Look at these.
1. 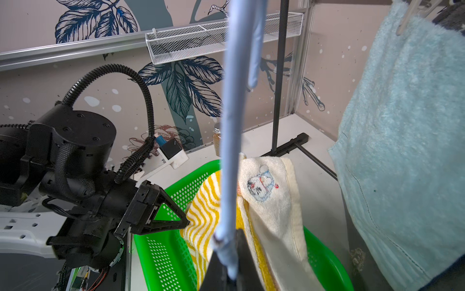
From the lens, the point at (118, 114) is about 53.2 cm away.
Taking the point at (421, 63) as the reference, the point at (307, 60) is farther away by 47.8 cm.
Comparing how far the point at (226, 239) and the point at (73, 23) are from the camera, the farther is the point at (73, 23).
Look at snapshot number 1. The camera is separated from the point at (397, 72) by 20.8 cm.
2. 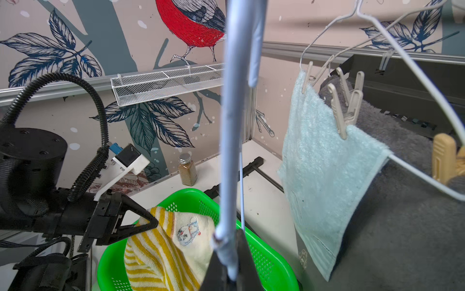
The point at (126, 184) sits 65.5 cm from the camera.
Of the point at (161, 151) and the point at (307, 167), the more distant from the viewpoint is the point at (161, 151).
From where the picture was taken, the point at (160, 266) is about 29.7 cm away.
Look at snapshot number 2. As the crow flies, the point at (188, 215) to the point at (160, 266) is 9.1 cm.
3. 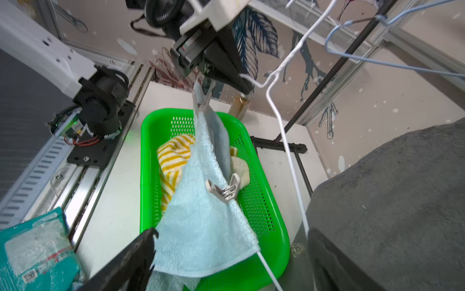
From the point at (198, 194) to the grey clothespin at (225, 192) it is 9.3 cm.
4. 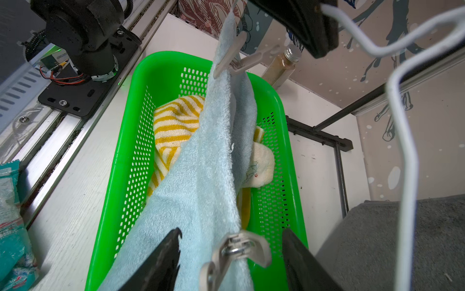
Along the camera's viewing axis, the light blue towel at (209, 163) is 16.8 cm out.
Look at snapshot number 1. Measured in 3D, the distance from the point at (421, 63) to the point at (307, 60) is 53.9 cm.
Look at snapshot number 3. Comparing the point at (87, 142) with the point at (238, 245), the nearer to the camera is the point at (238, 245).
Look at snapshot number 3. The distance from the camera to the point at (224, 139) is 38.1 cm.
